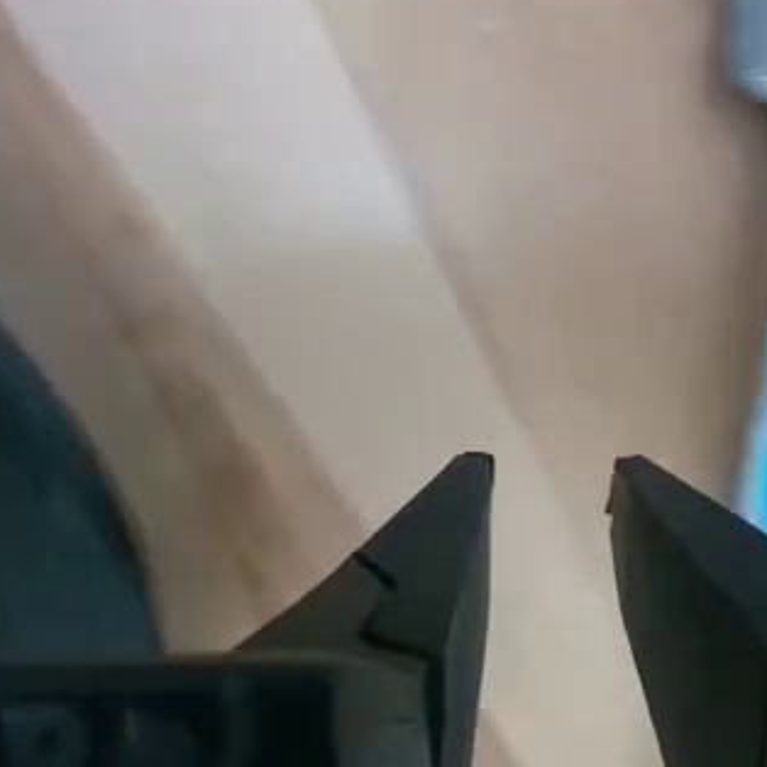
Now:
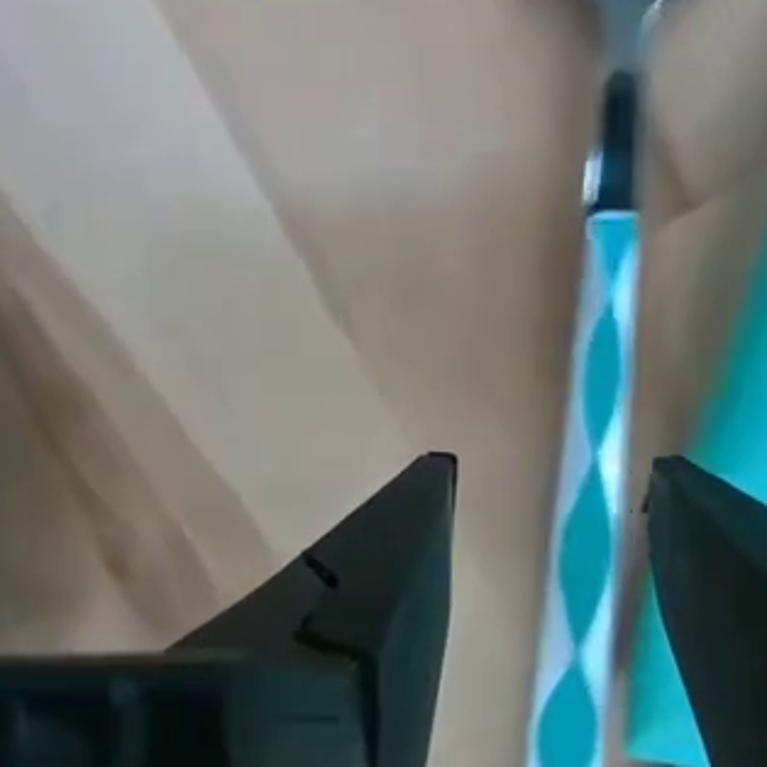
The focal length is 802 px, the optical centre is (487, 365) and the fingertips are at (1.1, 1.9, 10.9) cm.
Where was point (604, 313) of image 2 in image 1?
out of view
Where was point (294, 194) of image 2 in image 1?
[468, 262]
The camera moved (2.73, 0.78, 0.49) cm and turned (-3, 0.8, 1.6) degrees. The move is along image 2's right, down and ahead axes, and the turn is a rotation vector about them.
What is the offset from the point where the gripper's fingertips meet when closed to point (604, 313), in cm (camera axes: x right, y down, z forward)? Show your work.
In image 1: out of view, so can't triangulate
Depth ≈ 12.1 cm
Right of the camera = (x - centre x) · depth / focal length = (604 - 487) · 12.1 / 802 = 1.8 cm
Down from the camera = (y - centre y) · depth / focal length = (313 - 365) · 12.1 / 802 = -0.8 cm
From the fingertips = (right, down, depth) - fingertips = (1.8, -0.8, 12.1) - (1.1, 1.9, 10.9) = (0.7, -2.7, 1.2) cm
Between the fingers? no
